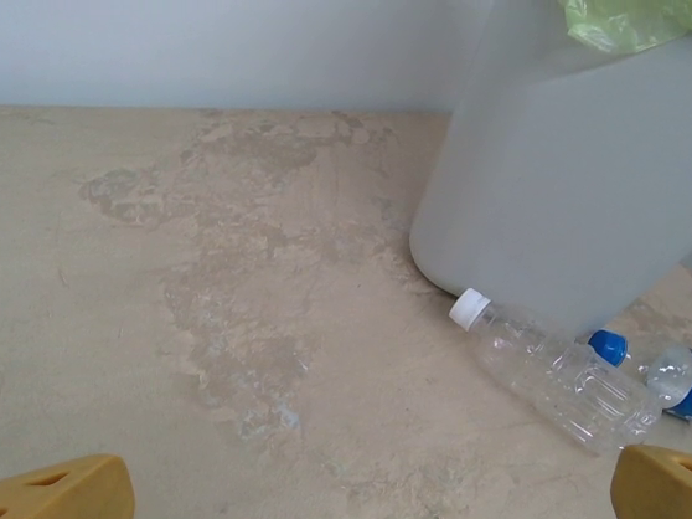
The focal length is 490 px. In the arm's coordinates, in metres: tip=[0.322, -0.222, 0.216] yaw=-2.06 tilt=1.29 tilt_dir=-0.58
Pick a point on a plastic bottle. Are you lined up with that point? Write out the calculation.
Plastic bottle: at (573, 388)
Going straight down, the gripper lands: below the picture
Offset right in the picture ≈ 0.212 m
Offset up in the picture ≈ 0.175 m
Picture right, in the arm's axes = (cos(yaw), sin(yaw)) = (cos(-2.06), sin(-2.06)) = (-0.470, -0.883)
Picture up, in the arm's axes = (-sin(yaw), cos(yaw)) = (0.883, -0.470)
Move = offset right × picture right + offset up × picture up = 0.212 × (-0.470, -0.883) + 0.175 × (0.883, -0.470) = (0.055, -0.269) m
New position = tip + move = (0.322, -0.222) + (0.055, -0.269) = (0.377, -0.491) m
Distance to move = √(0.055² + (-0.269)²) = 0.275 m
Lined up (within 0.02 m)? 0.275 ≥ 0.02, so no
